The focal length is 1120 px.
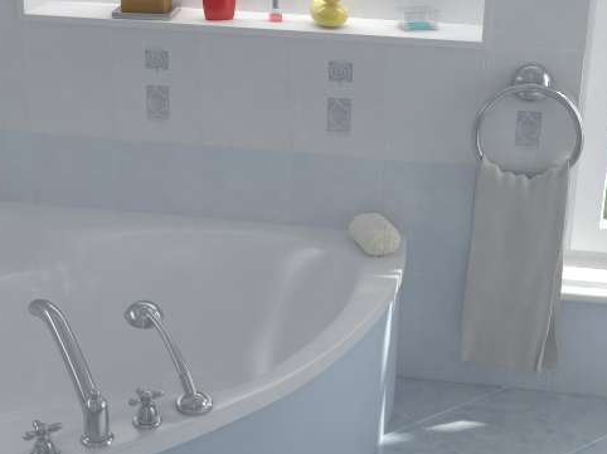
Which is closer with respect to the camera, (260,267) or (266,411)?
(266,411)

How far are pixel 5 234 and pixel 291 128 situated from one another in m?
0.87

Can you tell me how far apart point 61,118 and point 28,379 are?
725 millimetres

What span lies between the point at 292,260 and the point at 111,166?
0.59 m

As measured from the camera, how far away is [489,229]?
2.98 m

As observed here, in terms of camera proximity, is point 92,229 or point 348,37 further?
point 92,229

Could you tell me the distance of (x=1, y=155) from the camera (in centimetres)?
323

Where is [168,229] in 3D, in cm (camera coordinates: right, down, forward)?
(-38, 1, 313)

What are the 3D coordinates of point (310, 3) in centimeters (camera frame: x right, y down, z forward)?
(2, -63, 310)

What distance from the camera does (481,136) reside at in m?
2.96

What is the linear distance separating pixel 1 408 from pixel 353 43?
134cm

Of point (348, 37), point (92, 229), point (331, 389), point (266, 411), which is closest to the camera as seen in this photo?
point (266, 411)

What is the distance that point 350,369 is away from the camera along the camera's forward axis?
263 centimetres

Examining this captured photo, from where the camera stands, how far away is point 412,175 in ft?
9.96

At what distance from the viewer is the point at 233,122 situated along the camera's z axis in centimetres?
307

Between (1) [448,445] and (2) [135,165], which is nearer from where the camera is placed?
(1) [448,445]

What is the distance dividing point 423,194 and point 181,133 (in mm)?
691

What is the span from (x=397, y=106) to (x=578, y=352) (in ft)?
2.88

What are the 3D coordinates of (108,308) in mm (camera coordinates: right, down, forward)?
(-527, 221, 3058)

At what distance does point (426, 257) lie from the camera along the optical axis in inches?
123

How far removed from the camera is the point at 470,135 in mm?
2965

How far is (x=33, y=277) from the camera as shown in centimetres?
305

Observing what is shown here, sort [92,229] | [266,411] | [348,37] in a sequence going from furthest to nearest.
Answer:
[92,229]
[348,37]
[266,411]
